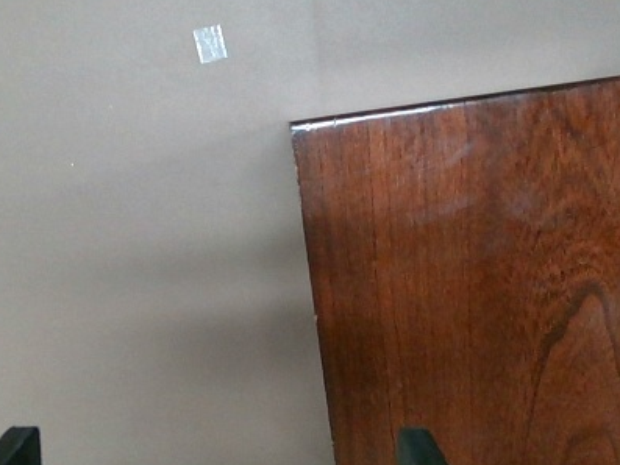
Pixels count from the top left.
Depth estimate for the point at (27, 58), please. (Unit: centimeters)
That's 50.9 centimetres.
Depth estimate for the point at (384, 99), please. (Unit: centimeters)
That's 53.2 centimetres.
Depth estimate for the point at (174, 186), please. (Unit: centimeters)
That's 53.7 centimetres.
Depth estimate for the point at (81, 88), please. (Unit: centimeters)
That's 51.6 centimetres.
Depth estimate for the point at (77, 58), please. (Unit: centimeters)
That's 51.1 centimetres.
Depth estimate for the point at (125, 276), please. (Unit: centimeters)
That's 55.2 centimetres.
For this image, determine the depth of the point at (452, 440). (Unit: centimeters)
Estimated at 36.8 centimetres.
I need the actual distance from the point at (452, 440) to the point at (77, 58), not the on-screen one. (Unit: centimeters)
Somewhere around 42.3 centimetres.
